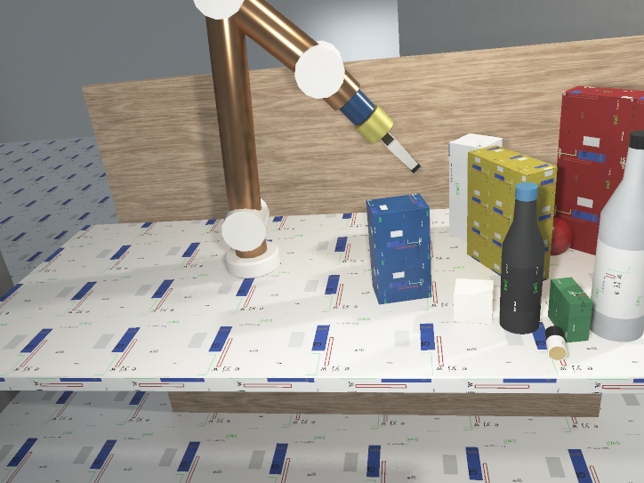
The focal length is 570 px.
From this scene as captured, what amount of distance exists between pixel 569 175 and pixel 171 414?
1.527 m

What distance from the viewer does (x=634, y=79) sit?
52.28 inches

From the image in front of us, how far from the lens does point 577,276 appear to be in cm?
101.3

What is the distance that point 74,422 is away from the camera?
6.528ft

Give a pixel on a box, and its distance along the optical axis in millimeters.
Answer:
(498, 201), 987 millimeters

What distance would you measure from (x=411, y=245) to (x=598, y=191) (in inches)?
14.30

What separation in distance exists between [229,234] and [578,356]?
2.086 feet

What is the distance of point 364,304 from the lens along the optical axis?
1.001m

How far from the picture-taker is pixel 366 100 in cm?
101.6

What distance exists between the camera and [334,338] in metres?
0.920

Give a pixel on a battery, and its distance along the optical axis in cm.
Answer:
(555, 342), 81.1 cm

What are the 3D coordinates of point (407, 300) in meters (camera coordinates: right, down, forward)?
(0.149, 0.102, 0.996)

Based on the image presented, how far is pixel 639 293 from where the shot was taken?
802 mm

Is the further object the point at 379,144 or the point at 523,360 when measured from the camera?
the point at 379,144

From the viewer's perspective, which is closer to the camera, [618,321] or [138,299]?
[618,321]

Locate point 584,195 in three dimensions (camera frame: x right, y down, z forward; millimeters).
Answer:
(478, -84, 1043)

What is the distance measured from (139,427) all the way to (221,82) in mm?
1385

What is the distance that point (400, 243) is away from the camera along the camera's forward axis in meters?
0.948

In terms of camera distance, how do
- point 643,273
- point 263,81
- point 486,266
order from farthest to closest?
point 263,81, point 486,266, point 643,273
